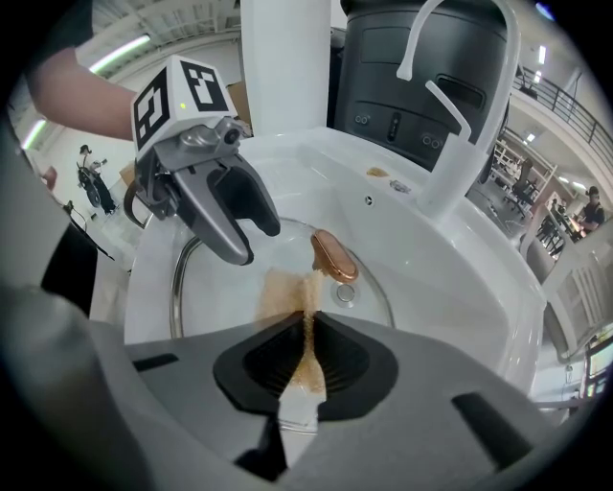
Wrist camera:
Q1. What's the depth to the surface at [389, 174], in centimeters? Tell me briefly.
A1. About 25.3 centimeters from the camera.

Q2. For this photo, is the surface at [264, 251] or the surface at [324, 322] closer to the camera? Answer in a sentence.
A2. The nearer one is the surface at [324, 322].

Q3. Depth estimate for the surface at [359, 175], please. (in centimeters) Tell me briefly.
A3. About 25.7 centimeters.

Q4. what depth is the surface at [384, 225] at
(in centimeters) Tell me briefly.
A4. Maybe 23.9 centimeters.

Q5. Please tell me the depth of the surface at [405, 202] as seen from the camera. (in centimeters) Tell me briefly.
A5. 19.8 centimeters or so.

